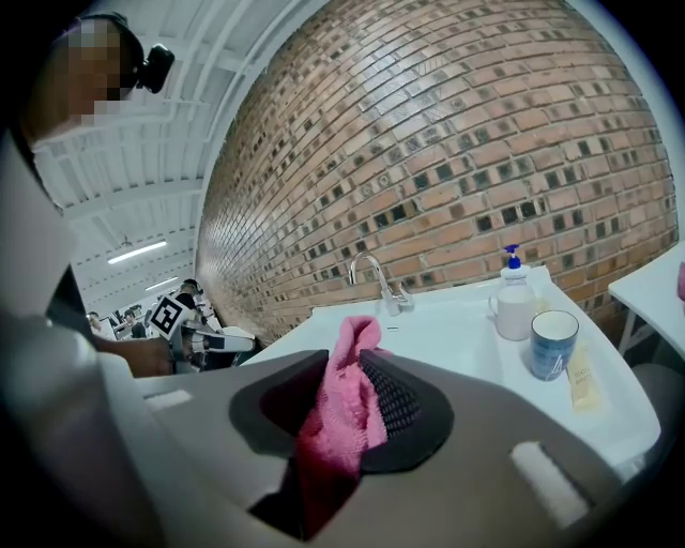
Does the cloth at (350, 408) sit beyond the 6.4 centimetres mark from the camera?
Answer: Yes
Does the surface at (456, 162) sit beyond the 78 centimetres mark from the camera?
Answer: No
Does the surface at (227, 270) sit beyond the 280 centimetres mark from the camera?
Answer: No
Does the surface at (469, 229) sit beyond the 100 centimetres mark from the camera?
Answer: No
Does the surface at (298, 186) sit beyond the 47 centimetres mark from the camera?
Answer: Yes
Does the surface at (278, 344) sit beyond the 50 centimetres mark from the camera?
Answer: Yes
